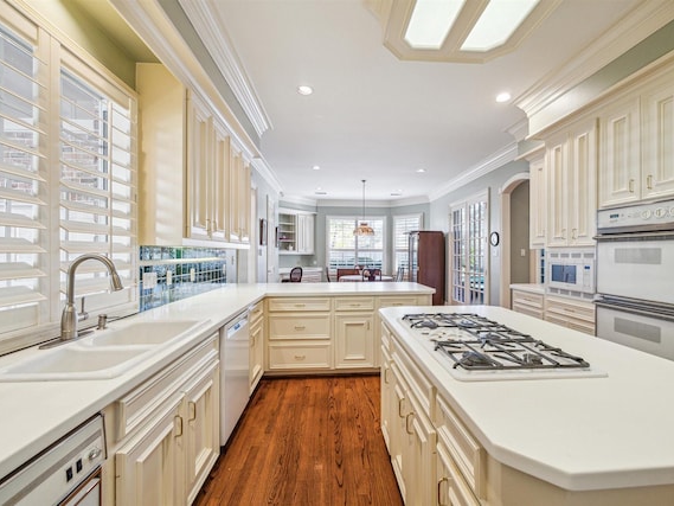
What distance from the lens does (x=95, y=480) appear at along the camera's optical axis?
0.95m

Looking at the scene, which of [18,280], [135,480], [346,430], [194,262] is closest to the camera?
[135,480]

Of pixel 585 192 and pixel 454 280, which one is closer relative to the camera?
pixel 585 192

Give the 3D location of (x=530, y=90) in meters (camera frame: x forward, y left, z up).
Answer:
(2.86, -1.72, 1.44)

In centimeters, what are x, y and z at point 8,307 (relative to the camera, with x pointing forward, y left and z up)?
(126, 119, -20)

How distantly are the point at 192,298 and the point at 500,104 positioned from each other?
335cm

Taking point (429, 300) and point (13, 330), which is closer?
point (13, 330)

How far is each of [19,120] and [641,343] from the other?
334cm

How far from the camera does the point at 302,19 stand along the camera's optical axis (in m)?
2.09

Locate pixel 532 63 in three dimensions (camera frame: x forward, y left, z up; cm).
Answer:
(248, -152, 147)

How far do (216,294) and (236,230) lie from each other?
0.60 m

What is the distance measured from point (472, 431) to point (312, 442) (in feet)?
5.74

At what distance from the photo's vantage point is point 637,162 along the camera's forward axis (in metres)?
2.08

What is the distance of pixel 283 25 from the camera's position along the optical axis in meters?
2.16

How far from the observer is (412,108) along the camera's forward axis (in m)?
3.30

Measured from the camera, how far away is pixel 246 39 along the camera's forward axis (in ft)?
7.63

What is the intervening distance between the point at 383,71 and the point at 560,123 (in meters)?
1.59

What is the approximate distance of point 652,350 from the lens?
6.37 ft

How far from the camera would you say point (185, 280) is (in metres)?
2.78

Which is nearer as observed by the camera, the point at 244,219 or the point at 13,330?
the point at 13,330

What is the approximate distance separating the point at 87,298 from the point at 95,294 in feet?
0.16

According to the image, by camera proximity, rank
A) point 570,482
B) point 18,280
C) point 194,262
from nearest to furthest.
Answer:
point 570,482 → point 18,280 → point 194,262

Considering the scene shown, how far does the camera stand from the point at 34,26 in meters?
1.35
